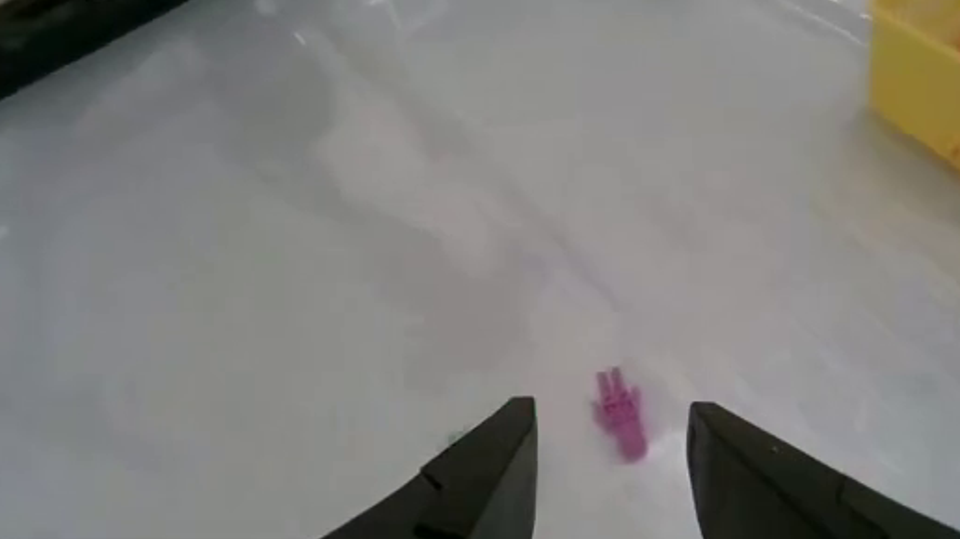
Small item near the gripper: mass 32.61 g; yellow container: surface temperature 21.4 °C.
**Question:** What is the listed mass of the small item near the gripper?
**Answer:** The small item's listed mass is 32.61 g.

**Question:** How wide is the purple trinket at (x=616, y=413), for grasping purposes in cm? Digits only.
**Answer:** 1.9

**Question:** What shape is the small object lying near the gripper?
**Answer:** It is shaped like a little hand with fingers.

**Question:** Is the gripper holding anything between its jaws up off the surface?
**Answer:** No, nothing is held.

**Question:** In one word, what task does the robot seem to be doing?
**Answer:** Grasping

